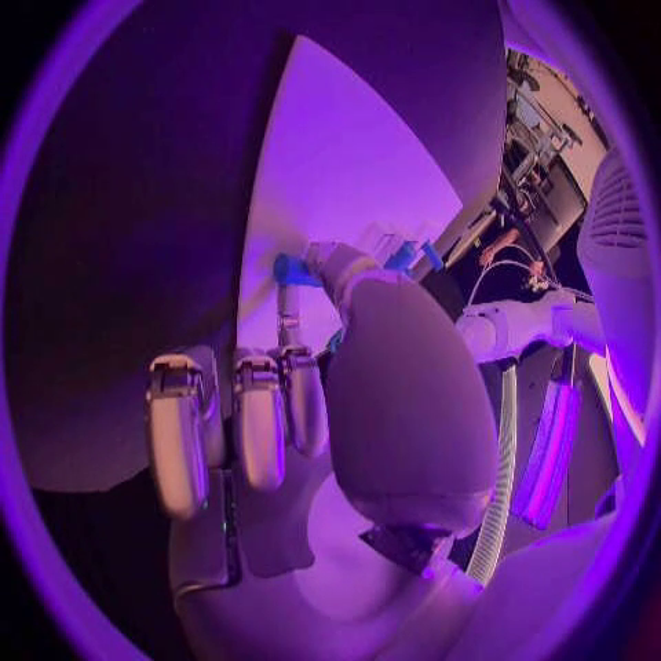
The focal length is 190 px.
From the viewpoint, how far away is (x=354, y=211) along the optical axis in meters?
0.123

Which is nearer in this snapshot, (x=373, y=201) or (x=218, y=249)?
(x=218, y=249)

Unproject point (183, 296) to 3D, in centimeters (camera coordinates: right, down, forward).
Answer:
(-8.3, -1.5, 8.9)

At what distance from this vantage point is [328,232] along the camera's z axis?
124mm

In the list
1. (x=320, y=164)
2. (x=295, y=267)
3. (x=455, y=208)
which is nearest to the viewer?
(x=320, y=164)

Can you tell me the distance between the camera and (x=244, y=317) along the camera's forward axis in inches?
5.41

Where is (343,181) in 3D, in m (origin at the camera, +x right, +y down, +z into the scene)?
(0.010, -0.071, 0.097)

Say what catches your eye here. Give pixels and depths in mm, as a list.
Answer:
- white board (344, 153): 82 mm

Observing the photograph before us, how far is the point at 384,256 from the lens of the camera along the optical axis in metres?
0.180

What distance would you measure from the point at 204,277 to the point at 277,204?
53 millimetres

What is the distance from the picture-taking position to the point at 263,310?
0.482ft

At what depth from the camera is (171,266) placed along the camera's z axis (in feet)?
0.234

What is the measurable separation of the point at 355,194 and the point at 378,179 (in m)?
0.020

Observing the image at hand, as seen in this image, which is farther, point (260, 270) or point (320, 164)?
point (260, 270)

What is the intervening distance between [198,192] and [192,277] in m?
0.041

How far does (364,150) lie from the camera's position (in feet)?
0.285

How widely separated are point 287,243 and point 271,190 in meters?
0.034

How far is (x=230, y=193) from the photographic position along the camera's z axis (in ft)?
0.224
